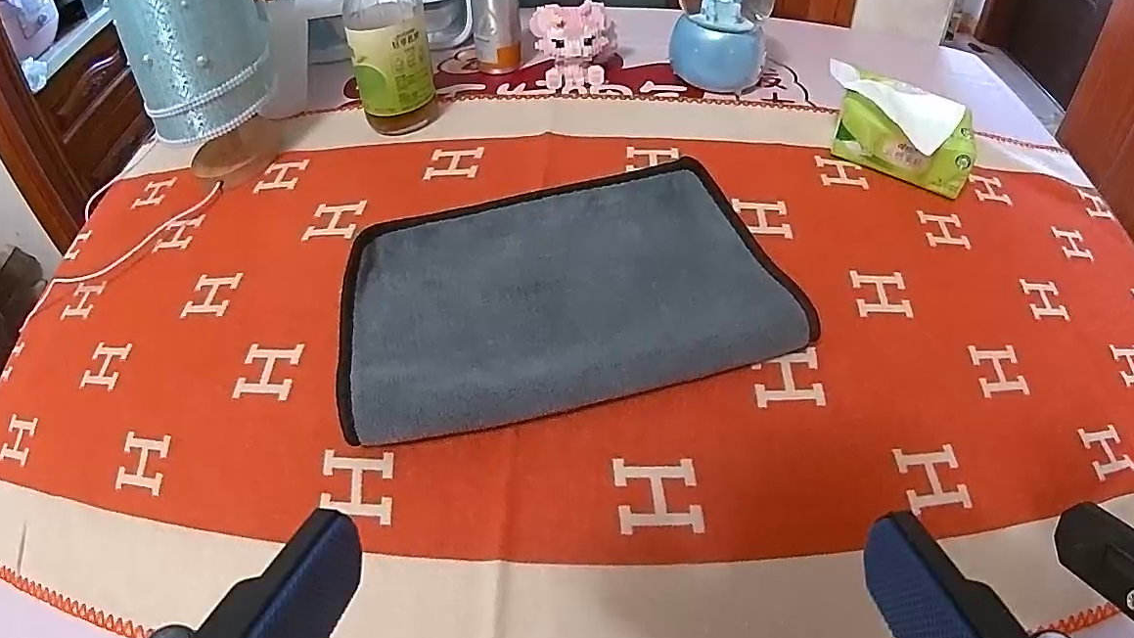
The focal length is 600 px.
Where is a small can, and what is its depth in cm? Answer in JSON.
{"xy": [498, 23], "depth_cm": 56.2}
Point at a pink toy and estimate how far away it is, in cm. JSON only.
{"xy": [579, 37], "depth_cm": 54.9}
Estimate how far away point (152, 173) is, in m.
0.517
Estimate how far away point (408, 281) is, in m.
0.404
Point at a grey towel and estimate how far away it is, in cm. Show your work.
Pixel: (622, 285)
Edge pixels: (340, 346), (764, 255)
Apparent size = √((764 − 340)² + (346 − 255)²) = 434 px
Real size ≈ 29.6 cm
Distance from the camera = focal length × real size ÷ apparent size = 600 × 29.6 ÷ 434 = 40.9 cm
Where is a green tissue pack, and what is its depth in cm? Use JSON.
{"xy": [867, 139], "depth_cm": 48.7}
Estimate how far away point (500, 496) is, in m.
0.325
